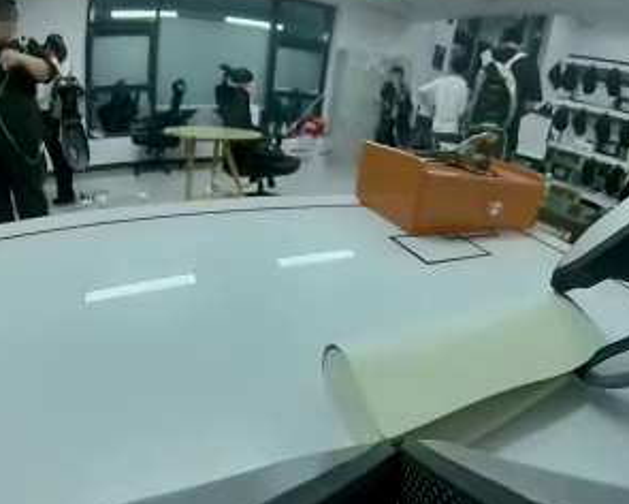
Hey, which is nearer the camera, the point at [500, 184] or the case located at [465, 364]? case located at [465, 364]
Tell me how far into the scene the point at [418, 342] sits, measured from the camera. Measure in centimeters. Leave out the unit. 13.0
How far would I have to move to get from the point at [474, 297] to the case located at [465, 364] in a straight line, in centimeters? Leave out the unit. 12.9
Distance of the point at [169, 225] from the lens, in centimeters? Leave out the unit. 33.5
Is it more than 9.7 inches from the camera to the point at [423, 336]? No
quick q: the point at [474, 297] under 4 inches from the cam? No
